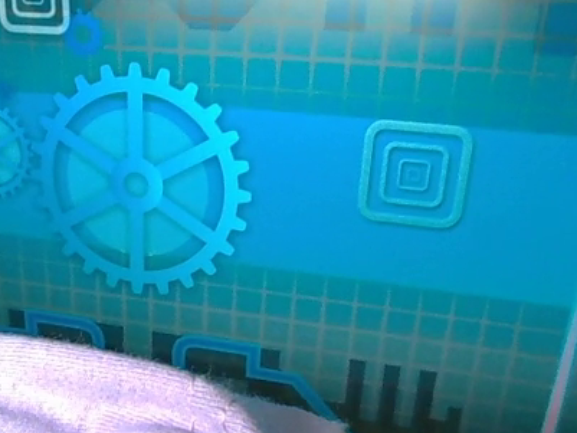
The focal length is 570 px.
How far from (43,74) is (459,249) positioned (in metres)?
0.529

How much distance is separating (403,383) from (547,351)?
0.169m

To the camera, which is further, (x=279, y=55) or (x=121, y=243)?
(x=121, y=243)

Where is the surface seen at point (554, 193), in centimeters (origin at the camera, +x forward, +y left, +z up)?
(60.6, -28.0, 2.4)

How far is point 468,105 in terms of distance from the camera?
0.598 meters

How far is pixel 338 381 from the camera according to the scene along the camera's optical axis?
2.331 feet

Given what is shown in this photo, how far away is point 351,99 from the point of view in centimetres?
61.7

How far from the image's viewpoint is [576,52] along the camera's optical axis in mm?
567

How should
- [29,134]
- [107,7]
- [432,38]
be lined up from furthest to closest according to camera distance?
1. [29,134]
2. [107,7]
3. [432,38]

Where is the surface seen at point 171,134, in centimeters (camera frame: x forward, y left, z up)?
(66.2, 13.8, 9.6)

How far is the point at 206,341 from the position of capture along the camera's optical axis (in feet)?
2.385

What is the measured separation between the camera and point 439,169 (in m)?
0.620

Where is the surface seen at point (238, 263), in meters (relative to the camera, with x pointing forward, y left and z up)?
(0.691, 0.062, -0.059)

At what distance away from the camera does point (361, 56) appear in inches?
23.76

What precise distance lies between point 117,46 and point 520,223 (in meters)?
0.492

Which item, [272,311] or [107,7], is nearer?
[107,7]

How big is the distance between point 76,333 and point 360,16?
54.4cm

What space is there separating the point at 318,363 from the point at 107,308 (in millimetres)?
289

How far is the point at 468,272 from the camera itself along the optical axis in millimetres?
645

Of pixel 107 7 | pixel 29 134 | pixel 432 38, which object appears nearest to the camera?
pixel 432 38

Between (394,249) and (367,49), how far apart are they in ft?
0.731

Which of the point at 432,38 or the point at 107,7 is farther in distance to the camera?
the point at 107,7

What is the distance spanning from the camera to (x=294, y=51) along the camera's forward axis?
0.613 m
